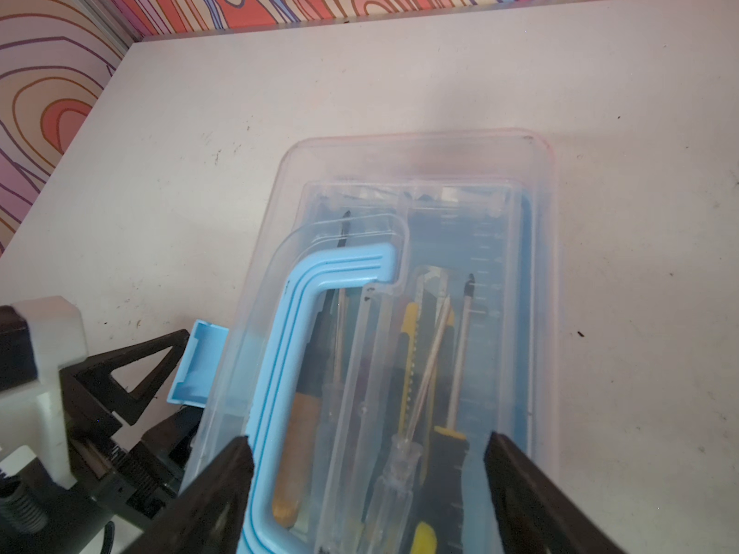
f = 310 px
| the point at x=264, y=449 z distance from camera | 11.2 centimetres |
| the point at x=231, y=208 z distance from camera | 34.5 centimetres |
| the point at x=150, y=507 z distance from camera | 18.4 centimetres |
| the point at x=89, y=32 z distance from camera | 52.8 centimetres |
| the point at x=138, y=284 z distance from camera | 34.4 centimetres |
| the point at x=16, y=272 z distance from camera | 41.0 centimetres |
